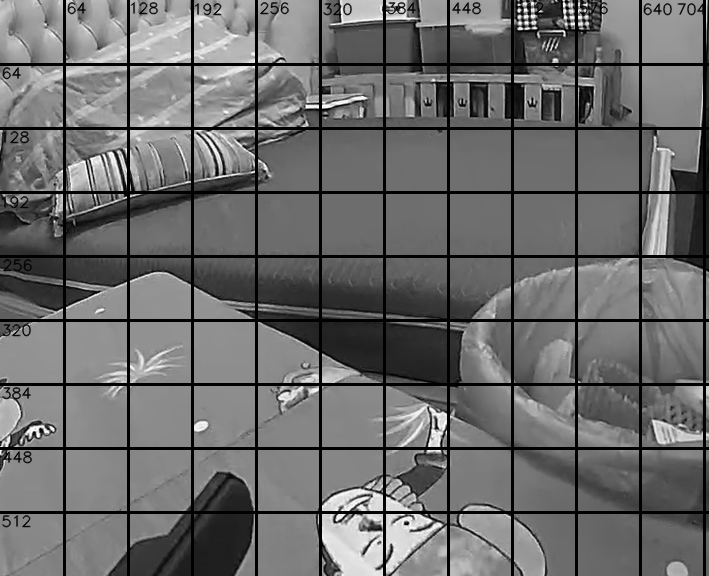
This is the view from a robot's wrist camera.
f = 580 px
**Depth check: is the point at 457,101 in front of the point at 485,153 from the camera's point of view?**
No

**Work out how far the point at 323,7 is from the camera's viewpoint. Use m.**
3.4

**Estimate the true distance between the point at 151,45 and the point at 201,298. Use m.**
1.7

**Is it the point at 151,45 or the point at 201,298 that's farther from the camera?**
point at 151,45

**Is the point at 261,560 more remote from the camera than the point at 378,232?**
No

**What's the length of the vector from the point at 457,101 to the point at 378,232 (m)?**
2.4

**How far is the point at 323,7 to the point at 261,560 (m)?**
3.7

